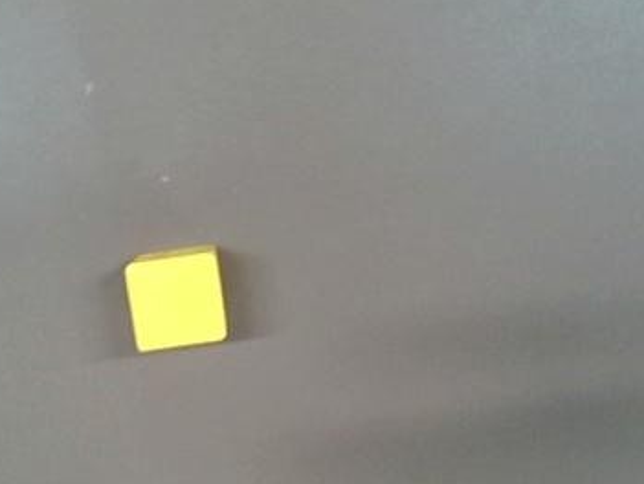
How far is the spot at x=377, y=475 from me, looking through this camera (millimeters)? 456 mm.
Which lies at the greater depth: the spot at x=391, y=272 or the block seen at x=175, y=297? The spot at x=391, y=272.
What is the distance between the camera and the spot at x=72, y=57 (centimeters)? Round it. 41 cm.
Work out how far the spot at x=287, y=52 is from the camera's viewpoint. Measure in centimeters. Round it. 43 cm.
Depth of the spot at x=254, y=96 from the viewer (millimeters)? 426 mm.
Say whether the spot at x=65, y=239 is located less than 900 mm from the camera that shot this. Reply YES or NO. YES.
